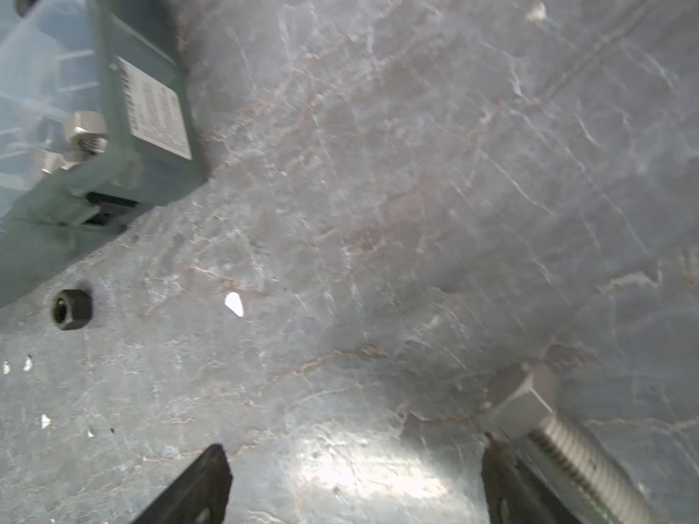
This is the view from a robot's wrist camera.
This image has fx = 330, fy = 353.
Please tell me whether the silver nut @ (x=84, y=125) or the silver screw @ (x=523, y=415) is farther from the camera.
=> the silver nut
Determine the physical width of the black nut @ (x=71, y=311). Answer in inches.
=> about 1.0 in
Depth reading at the black nut @ (x=71, y=311)? Answer in inches.
=> about 7.6 in
Distance between the silver nut @ (x=84, y=125) and the black nut @ (x=71, y=311) please
Answer in inches.
=> about 3.9 in
